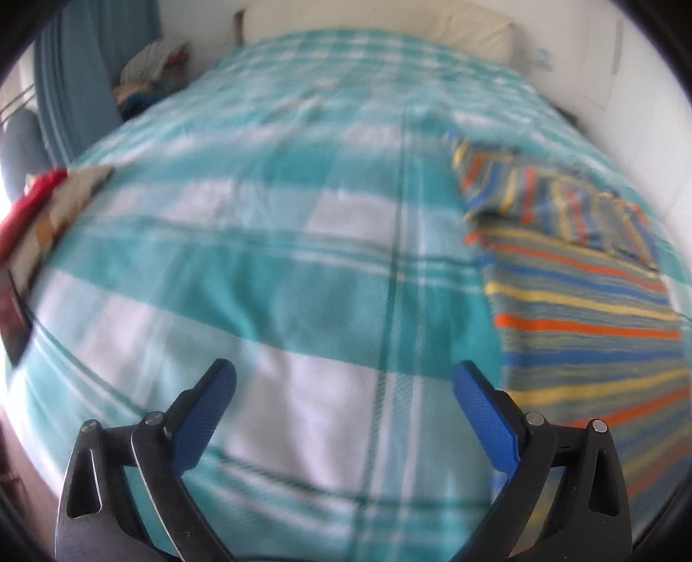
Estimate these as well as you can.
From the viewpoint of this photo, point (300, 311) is 170 millimeters away.
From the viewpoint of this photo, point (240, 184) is 258 millimeters away.
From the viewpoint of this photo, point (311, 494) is 104 millimeters away.
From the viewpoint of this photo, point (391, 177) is 262 millimeters away.
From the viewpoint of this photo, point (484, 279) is 183 millimeters away.
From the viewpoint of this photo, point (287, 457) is 116 millimeters away.
